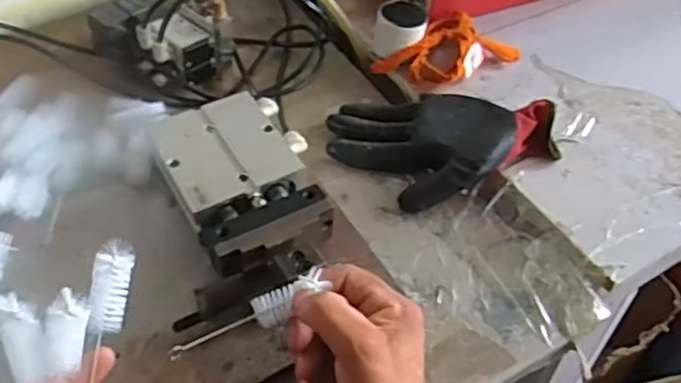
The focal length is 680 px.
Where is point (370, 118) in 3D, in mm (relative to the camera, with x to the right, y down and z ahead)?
(29, -70, 649)

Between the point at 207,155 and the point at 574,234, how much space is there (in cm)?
30.9

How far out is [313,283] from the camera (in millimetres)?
442

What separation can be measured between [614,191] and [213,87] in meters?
0.406

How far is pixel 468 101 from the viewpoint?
0.631m

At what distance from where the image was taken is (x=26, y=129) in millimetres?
610

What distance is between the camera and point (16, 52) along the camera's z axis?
749mm

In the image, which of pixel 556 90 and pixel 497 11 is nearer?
pixel 556 90

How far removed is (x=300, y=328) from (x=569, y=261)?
0.770 ft

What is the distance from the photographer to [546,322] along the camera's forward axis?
51.5 centimetres

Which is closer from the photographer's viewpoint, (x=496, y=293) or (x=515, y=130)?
(x=496, y=293)

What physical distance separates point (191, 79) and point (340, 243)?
24.4 cm

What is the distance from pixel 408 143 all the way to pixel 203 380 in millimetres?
273

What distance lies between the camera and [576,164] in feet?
1.989

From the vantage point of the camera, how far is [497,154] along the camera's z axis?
59.1 cm

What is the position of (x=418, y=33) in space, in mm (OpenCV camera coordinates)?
(81, -162, 688)

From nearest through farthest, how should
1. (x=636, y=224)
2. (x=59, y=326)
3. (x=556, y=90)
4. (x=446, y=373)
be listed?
(x=59, y=326) < (x=446, y=373) < (x=636, y=224) < (x=556, y=90)

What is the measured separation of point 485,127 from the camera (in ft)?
2.009

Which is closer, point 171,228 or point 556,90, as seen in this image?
point 171,228

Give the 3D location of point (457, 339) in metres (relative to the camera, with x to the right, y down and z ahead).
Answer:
(0.088, 0.110, 0.511)

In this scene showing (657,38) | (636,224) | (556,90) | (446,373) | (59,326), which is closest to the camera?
(59,326)

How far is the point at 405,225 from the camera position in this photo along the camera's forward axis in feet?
1.915

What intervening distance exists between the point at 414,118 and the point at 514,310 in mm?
209
